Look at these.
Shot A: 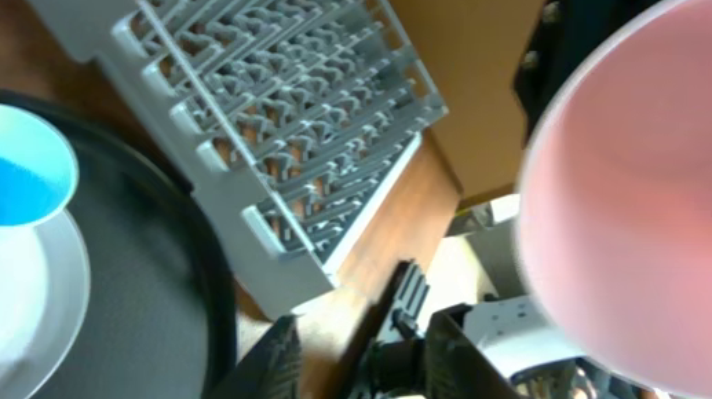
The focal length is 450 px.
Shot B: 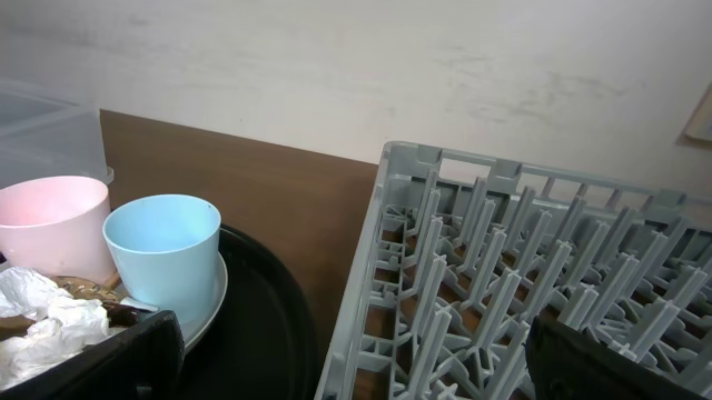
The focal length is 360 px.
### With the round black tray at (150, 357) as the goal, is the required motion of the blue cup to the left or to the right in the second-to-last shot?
Right.

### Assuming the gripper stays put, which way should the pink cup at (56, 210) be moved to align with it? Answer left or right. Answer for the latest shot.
Right.

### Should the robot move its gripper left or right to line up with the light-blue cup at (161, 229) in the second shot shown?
Left.

